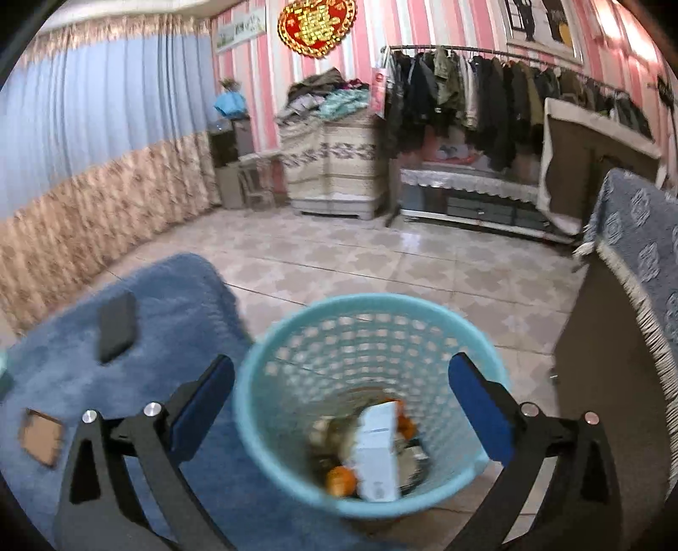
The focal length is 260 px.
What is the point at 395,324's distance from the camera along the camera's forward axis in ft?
1.055

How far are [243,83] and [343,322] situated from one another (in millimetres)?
3052

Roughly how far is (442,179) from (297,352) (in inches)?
67.61

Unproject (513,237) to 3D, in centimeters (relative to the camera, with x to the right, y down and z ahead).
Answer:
(127.8, -30.1, 160.7)

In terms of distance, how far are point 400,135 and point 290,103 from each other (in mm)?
923

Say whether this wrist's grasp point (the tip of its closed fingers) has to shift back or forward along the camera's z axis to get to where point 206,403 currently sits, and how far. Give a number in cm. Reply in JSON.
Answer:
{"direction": "back", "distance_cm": 5.2}

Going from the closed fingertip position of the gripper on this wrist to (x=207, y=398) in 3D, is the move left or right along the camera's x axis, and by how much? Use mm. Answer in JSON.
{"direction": "left", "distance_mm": 49}

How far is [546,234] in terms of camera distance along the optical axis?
4.725 ft

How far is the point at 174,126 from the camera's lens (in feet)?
6.518

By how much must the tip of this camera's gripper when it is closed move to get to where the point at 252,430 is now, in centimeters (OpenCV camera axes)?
(-7.3, 8.9, 4.9)

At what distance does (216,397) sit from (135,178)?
9.224 feet

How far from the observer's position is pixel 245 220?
2.298m

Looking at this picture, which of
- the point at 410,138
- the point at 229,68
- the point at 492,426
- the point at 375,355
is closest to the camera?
the point at 492,426

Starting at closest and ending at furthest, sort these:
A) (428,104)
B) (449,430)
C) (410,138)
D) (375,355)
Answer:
(449,430) → (375,355) → (428,104) → (410,138)

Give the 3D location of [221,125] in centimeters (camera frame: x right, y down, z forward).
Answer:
(-126.5, -161.9, 221.4)

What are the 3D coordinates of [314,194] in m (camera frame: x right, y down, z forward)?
(-0.209, -0.667, 2.018)

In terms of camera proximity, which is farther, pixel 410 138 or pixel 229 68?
pixel 229 68

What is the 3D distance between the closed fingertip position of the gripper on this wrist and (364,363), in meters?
0.249

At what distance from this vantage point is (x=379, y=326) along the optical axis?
0.330 m

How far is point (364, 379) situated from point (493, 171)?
1.974 m

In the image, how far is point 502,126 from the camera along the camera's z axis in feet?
3.740

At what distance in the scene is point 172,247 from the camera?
1.952 m

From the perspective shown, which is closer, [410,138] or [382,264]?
[382,264]

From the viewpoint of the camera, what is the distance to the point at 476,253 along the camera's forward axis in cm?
143.0

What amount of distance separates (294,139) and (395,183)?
891 millimetres

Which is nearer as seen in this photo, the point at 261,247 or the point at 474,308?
the point at 474,308

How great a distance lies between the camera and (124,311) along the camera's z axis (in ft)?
1.019
